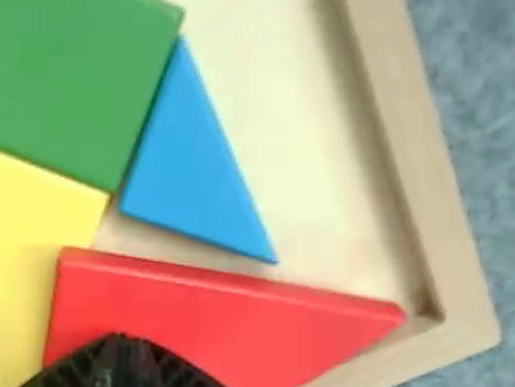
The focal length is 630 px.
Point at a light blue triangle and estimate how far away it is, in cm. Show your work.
Pixel: (196, 171)
Opposite edges: (120, 196), (231, 148)
Size in the image = sqrt((231 - 120)^2 + (196 - 148)^2) = 121 px
Actual size ≈ 2.2 cm
Distance from the camera = focal length * actual size / size in the image = 630 * 2.2 / 121 = 11.5 cm
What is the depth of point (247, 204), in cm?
11.7
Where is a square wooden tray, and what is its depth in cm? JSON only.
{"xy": [405, 108], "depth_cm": 11.2}
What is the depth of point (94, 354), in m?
0.116
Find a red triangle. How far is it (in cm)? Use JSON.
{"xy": [265, 319], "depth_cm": 12.1}
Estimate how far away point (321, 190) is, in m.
0.122
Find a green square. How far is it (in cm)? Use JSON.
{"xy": [63, 57], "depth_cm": 10.8}
